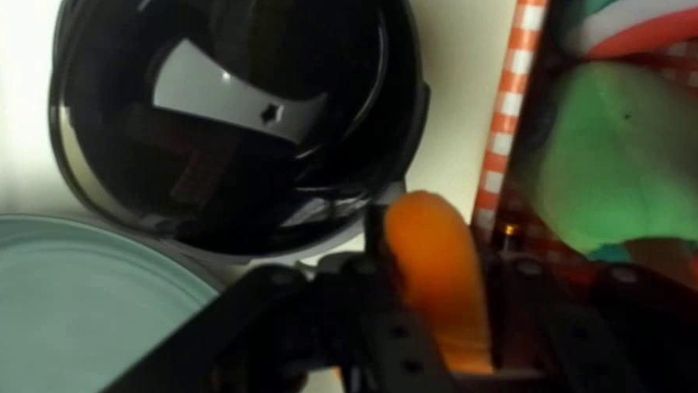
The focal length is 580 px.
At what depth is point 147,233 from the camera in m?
0.178

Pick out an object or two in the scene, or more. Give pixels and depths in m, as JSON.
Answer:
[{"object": "orange ball", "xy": [435, 265], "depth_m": 0.139}]

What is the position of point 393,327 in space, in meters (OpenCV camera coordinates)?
(0.007, 0.022, 0.100)

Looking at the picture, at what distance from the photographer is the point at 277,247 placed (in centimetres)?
19.2

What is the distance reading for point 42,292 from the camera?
0.293 m

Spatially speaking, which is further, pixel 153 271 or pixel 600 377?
pixel 153 271

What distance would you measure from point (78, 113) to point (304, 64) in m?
0.066

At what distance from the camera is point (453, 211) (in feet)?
0.514

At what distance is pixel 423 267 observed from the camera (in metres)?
0.138

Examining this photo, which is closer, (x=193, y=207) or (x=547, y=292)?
(x=547, y=292)

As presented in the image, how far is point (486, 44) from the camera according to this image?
0.246 meters

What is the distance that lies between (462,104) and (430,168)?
0.033m

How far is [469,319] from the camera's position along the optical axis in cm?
12.9

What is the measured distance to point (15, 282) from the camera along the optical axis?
0.289 m

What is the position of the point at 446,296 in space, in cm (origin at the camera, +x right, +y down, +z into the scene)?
(2.2, 2.2, 13.2)

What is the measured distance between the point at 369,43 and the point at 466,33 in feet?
0.288

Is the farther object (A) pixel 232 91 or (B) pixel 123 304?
(B) pixel 123 304

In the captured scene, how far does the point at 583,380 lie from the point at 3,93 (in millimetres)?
279
